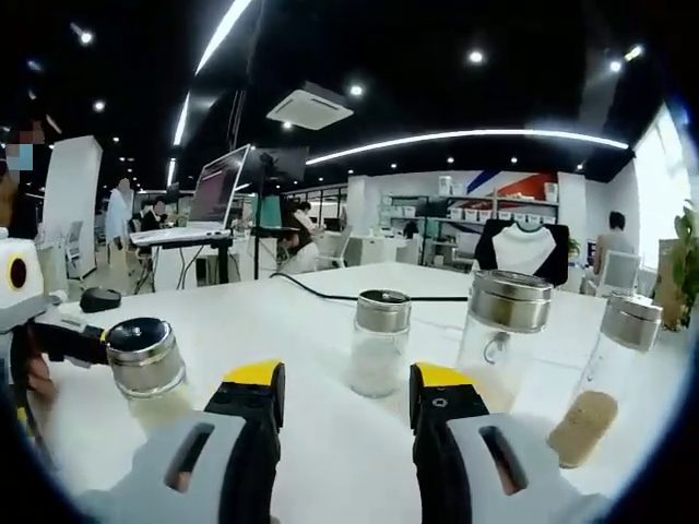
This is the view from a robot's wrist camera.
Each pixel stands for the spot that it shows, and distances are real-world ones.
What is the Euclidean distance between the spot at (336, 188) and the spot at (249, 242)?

Straight line: 424 centimeters.

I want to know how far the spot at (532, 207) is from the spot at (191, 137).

Looks like 513 centimeters.

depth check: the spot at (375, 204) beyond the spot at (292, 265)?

Yes.

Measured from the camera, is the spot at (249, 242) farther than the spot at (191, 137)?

Yes.

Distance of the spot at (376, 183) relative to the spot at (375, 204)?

~58 centimeters

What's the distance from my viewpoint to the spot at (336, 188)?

I'd say 570 centimeters.

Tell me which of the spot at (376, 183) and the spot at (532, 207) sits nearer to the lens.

The spot at (532, 207) is nearer.

